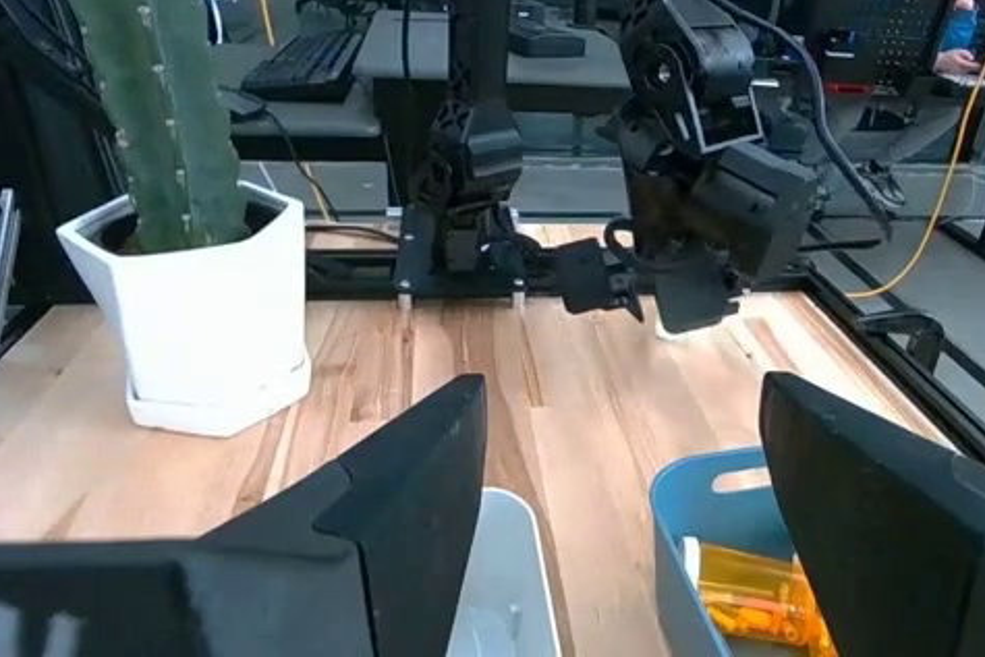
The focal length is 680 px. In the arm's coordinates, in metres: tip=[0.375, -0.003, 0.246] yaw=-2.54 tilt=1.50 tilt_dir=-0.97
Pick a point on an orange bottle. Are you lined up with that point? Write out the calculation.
Orange bottle: at (755, 593)
Going straight down, the gripper lands: below the picture
Gap right in the picture ≈ 0.100 m
Gap up in the picture ≈ 0.160 m
Picture right, in the arm's axes = (cos(yaw), sin(yaw)) = (cos(-2.54), sin(-2.54)) = (-0.824, -0.566)
Picture up, in the arm's axes = (-sin(yaw), cos(yaw)) = (0.566, -0.824)
Move = gap right × picture right + gap up × picture up = 0.100 × (-0.824, -0.566) + 0.160 × (0.566, -0.824) = (0.008, -0.188) m
Goal = tip + move = (0.375, -0.003) + (0.008, -0.188) = (0.383, -0.191) m
Length of the move = √(0.008² + (-0.188)²) = 0.188 m
Lined up (within 0.02 m)? 0.188 ≥ 0.02, so no
